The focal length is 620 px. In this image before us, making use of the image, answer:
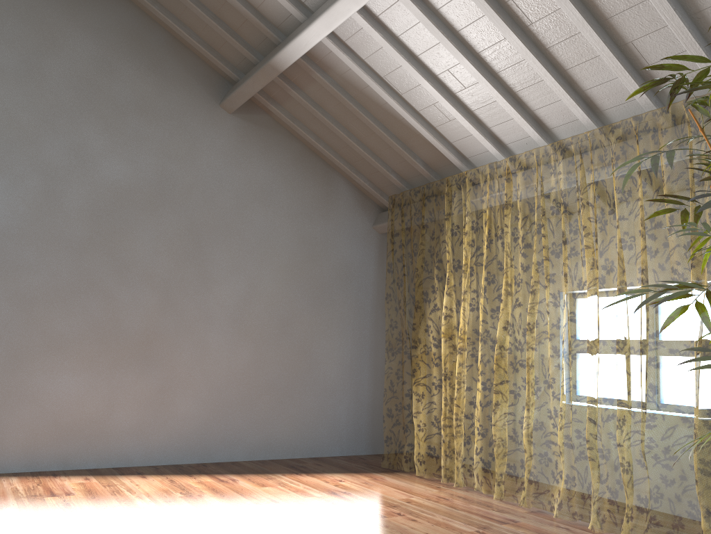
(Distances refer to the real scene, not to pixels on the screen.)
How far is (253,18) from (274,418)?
138 inches

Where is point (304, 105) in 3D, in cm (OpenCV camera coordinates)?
(-46, -145, 552)

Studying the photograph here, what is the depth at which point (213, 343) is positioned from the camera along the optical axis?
18.1 ft

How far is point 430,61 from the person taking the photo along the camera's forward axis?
176 inches

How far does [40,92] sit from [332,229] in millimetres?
2859

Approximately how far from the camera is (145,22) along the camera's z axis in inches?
215

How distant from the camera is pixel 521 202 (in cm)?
1338

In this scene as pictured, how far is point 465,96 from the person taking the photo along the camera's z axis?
4.64 metres

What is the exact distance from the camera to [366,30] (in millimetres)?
4382

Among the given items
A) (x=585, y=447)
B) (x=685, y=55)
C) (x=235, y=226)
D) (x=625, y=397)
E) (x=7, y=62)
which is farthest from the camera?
(x=625, y=397)

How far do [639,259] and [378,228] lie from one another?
6.48 meters

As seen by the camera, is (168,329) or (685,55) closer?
(685,55)

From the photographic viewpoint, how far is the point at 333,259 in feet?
20.7

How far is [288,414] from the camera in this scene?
19.2ft

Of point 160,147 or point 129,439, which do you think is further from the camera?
point 160,147

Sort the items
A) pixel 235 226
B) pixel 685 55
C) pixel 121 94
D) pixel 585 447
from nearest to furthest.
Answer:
1. pixel 685 55
2. pixel 121 94
3. pixel 235 226
4. pixel 585 447

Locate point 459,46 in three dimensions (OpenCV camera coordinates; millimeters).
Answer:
(704, -1495, 4177)

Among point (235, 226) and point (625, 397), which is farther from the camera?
point (625, 397)

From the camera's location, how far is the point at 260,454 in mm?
5668

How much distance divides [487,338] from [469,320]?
0.72 metres

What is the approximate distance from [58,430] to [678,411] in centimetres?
995

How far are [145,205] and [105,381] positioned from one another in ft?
4.95

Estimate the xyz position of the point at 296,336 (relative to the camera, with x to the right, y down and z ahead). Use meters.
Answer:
(-0.57, 0.67, 5.99)
